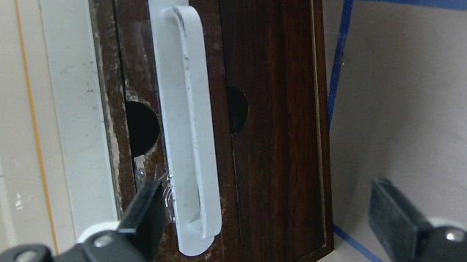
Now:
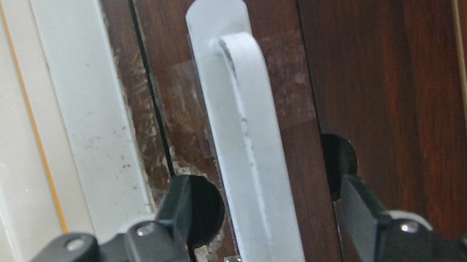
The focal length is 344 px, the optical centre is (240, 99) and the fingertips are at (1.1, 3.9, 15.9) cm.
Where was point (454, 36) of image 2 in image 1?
[310, 36]
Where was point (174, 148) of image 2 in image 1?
[128, 81]
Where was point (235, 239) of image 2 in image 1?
[165, 151]
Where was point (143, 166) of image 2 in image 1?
[105, 90]
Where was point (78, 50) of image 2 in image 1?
out of view
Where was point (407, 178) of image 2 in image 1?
[278, 125]
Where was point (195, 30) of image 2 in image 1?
[153, 0]
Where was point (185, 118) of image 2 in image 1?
[138, 60]
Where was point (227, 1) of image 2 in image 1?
out of view
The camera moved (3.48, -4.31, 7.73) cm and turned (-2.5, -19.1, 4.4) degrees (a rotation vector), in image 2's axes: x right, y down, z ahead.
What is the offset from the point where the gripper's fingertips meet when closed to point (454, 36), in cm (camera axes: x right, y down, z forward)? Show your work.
Same point in image 1: (310, 36)
Lens distortion: small
With the camera's turn undone = (310, 36) rotated by (2.5, 19.1, -4.4) degrees = (438, 0)
Parallax in y = 0 - 36 = -36 px
Pixels from centre = 0 - 99 = -99 px
Depth = (focal length * move down - pixels from centre * move ahead) / parallax = (344 * (-4.31) - (-99) * 7.73) / (-36) = (-1482.64 - (-765.27)) / (-36) = -717.37 / (-36) = 19.9 cm
Right of the camera = (x - centre x) * depth / focal length = (454 - 240) * 19.9 / 344 = 12.4 cm
Down from the camera = (y - centre y) * depth / focal length = (36 - 99) * 19.9 / 344 = -3.6 cm
Offset = (right, down, depth) - fingertips = (12.4, -3.6, 19.9) - (1.1, 3.9, 15.9) = (11.3, -7.5, 4.0) cm
Would closing now pinch that exact spot? no
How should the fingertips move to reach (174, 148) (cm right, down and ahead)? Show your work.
Same point in image 1: (128, 81)
Lens distortion: small
With the camera's turn undone = (128, 81) rotated by (2.5, 19.1, -4.4) degrees = (245, 71)
Parallax in y = 71 - 148 = -77 px
Pixels from centre = 71 - 99 = -28 px
Depth = (focal length * move down - pixels from centre * move ahead) / parallax = (344 * (-4.31) - (-28) * 7.73) / (-77) = (-1482.64 - (-216.44)) / (-77) = -1266.2 / (-77) = 16.4 cm
Right of the camera = (x - centre x) * depth / focal length = (174 - 240) * 16.4 / 344 = -3.1 cm
Down from the camera = (y - centre y) * depth / focal length = (148 - 99) * 16.4 / 344 = 2.3 cm
Offset = (right, down, depth) - fingertips = (-3.1, 2.3, 16.4) - (1.1, 3.9, 15.9) = (-4.2, -1.6, 0.5) cm
Would closing now pinch that exact spot? maybe
